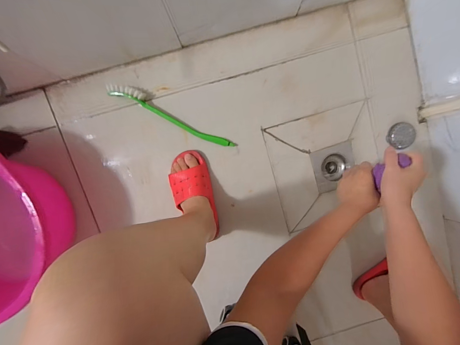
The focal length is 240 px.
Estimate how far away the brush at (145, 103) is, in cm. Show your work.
Edges: (112, 85), (237, 145)
Physical span across the line of sight ≈ 35.7 cm
Span in the image = √((237 - 112)² + (145 - 85)²) = 139 px
Depth = focal length × physical span / span in the image = 240 × 35.7 / 139 = 61.6 cm
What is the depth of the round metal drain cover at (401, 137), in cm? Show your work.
Edges: (386, 136), (416, 136)
Physical span across the line of sight ≈ 8.7 cm
Span in the image = 416 - 386 = 30 px
Depth = focal length × physical span / span in the image = 240 × 8.7 / 30 = 69.6 cm
